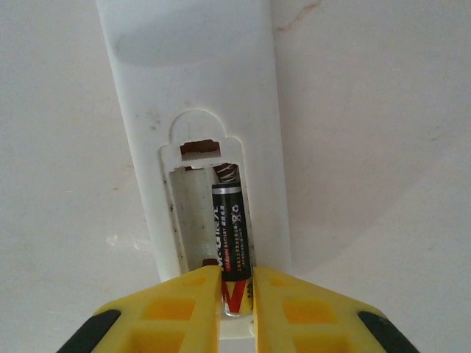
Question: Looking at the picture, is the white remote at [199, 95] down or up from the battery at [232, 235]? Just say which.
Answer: up

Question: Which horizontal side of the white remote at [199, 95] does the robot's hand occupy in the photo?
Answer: right

